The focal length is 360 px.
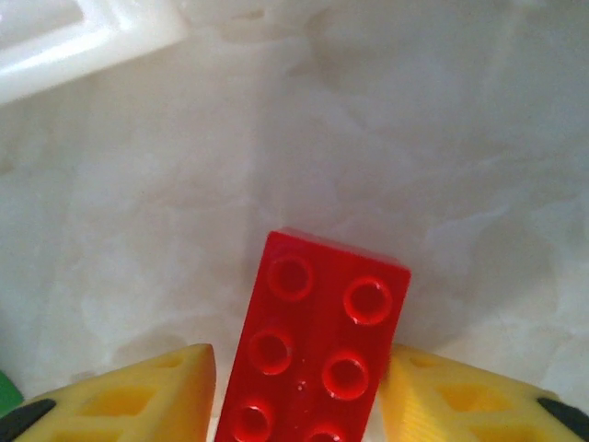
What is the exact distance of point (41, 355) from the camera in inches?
4.31

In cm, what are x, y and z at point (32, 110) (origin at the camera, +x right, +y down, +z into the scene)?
(-7.9, -3.4, 10.7)

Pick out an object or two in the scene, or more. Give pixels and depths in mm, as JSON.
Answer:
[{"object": "studded red brick", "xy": [317, 341], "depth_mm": 76}]

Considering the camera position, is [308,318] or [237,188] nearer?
[308,318]

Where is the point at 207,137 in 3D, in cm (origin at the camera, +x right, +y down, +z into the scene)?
(-2.4, -2.4, 10.0)

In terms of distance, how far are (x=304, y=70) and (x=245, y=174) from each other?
3.2 cm

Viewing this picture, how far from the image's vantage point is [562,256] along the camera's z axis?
88mm

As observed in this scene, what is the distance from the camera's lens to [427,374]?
0.073m

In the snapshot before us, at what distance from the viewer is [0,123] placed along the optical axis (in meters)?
0.109

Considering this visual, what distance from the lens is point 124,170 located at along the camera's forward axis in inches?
4.09

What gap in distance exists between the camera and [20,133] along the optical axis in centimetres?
10.8

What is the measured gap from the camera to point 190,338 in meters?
0.103

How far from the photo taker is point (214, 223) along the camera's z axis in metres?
0.101

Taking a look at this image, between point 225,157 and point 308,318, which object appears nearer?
point 308,318

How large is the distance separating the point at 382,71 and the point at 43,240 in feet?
0.358

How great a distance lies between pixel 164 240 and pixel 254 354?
4.5 cm

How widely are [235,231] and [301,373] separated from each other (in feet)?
0.137
